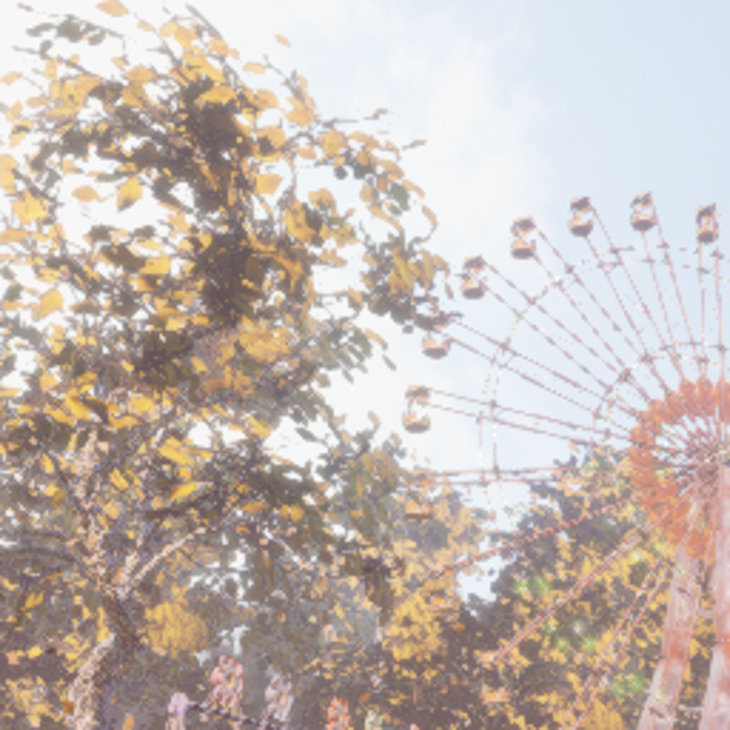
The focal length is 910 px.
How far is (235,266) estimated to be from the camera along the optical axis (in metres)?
27.7

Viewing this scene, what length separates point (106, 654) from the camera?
37.9 meters

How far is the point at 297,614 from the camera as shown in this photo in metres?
53.0

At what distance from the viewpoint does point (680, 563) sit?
58915 mm

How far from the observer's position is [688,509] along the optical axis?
5726cm

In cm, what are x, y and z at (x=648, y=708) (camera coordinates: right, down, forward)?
(1665, 2006, 5295)

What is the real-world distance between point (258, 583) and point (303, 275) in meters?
22.7

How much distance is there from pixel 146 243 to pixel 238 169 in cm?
537

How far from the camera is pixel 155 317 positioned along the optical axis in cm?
3075

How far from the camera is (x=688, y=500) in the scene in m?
60.7

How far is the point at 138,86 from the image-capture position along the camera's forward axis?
2603cm

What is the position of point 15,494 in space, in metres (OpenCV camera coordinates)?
(-16.43, 6.11, 43.49)

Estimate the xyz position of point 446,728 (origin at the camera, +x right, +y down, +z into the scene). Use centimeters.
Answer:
(544, 2391, 5996)

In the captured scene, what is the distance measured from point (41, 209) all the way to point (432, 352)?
29963mm

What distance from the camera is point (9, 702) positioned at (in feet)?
205
